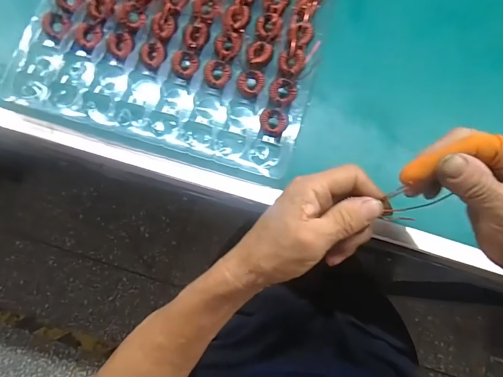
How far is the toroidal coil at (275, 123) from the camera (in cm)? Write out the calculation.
Endpoints: (259, 122), (288, 122)
Physical size: about 2.8 cm
Size in pixels = 288 - 259 = 29 px
Focal length: about 330 px
Depth = focal length * physical size / size in pixels = 330 * 2.8 / 29 = 31.9 cm
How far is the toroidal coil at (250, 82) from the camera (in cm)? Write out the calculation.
Endpoints: (250, 69), (250, 98)
Physical size: about 2.8 cm
Size in pixels = 98 - 69 = 29 px
Depth = focal length * physical size / size in pixels = 330 * 2.8 / 29 = 31.9 cm
